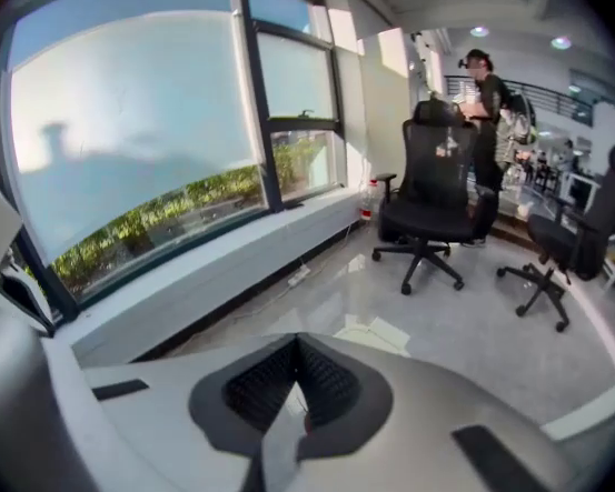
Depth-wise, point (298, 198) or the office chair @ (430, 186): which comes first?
the office chair @ (430, 186)
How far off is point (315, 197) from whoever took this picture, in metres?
1.538 m
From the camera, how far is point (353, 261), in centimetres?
124.6 cm
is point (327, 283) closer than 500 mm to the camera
no
